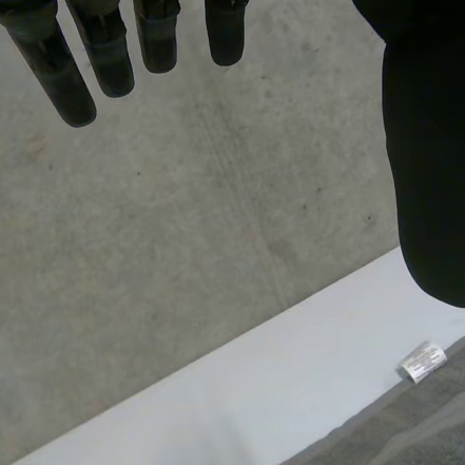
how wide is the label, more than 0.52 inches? yes
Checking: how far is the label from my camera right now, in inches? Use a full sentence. The label appears at a camera distance of 17.9 inches.
